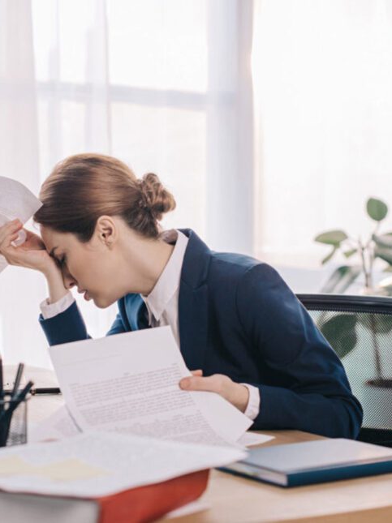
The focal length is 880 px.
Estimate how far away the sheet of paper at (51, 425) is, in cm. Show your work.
Opposite edges: (29, 441), (72, 417)
Physical size parallel to the image plane ~ 5.4 cm
Size in pixels = sqrt((72 - 29)**2 + (441 - 417)**2) = 49 px
Distance from the camera = focal length * physical size / size in pixels = 880 * 5.4 / 49 = 97.0 cm
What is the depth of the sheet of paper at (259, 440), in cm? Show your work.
Opposite edges: (240, 442), (273, 436)
Physical size parallel to the image plane ~ 4.1 cm
Size in pixels = sqrt((273 - 240)**2 + (442 - 436)**2) = 34 px
Distance from the camera = focal length * physical size / size in pixels = 880 * 4.1 / 34 = 106.1 cm
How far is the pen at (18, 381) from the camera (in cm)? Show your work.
Opposite edges: (22, 362), (14, 396)
Physical size parallel to the image plane ~ 3.6 cm
Size in pixels = sqrt((22 - 14)**2 + (396 - 362)**2) = 35 px
Distance from the camera = focal length * physical size / size in pixels = 880 * 3.6 / 35 = 90.5 cm
